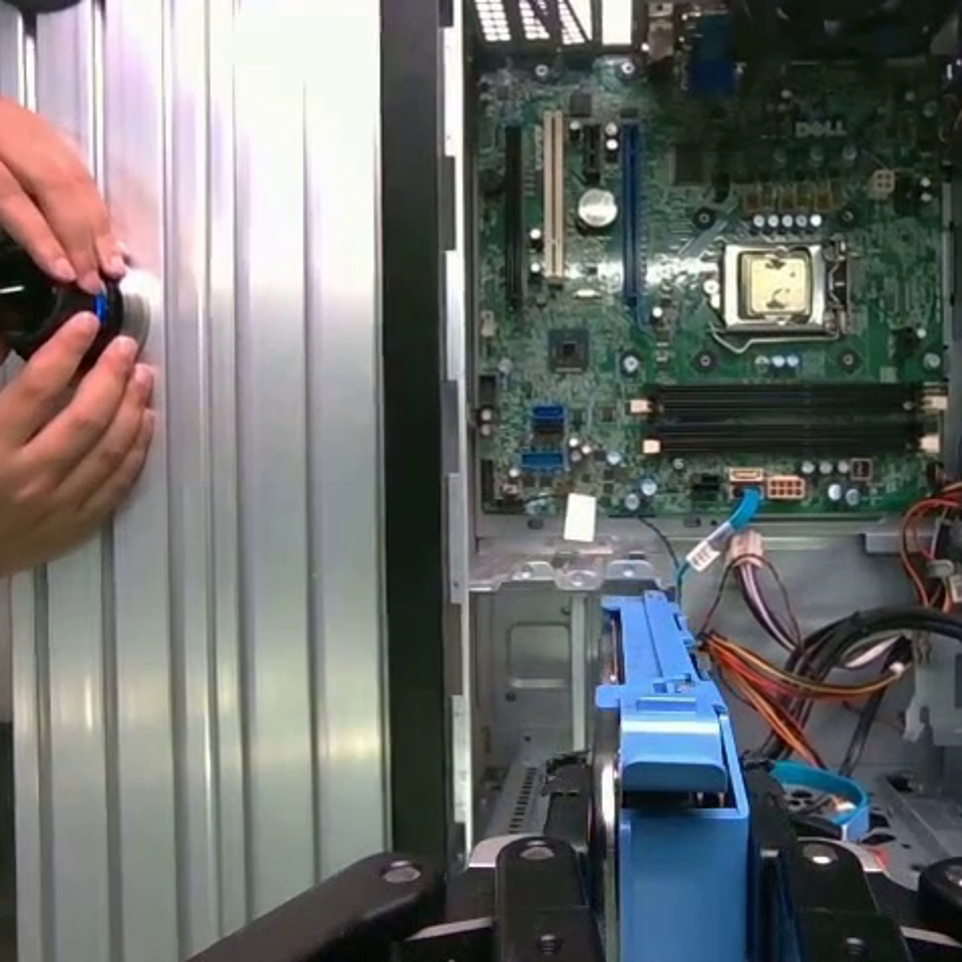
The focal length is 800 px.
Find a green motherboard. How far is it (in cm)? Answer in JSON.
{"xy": [712, 322], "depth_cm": 42.2}
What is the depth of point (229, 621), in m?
0.447
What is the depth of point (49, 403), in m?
0.397
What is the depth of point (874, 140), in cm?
41.7
